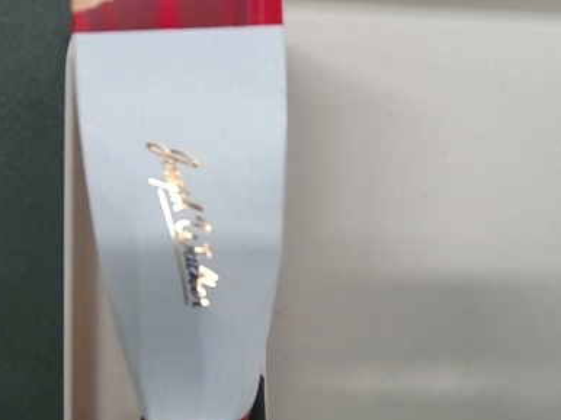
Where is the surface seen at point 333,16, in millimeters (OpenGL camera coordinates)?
(19, 72, -211)

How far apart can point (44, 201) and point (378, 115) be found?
12.8cm

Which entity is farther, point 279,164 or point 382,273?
point 382,273

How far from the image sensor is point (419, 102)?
0.217 m

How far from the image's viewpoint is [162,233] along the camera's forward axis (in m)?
0.104

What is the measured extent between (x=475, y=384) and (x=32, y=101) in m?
0.200

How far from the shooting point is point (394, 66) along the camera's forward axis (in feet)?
0.705

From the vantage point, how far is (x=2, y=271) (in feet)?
0.663

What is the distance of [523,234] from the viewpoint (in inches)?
8.82

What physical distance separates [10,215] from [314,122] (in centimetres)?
11.8

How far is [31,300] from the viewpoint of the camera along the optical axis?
0.204 metres

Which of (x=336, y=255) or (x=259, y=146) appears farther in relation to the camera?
(x=336, y=255)

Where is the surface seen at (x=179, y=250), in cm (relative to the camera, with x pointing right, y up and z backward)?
(-1.9, -0.8, -10.4)

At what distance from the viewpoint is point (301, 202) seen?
21.3cm

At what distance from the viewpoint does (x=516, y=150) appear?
22.2 centimetres

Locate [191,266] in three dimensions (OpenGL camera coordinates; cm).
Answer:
(-1.7, -1.1, -10.5)

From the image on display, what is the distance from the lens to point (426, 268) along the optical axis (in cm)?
22.0

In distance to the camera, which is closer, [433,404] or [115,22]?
[115,22]

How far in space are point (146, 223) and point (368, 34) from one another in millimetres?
141

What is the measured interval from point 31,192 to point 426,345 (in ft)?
0.526

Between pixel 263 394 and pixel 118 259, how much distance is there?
59 mm
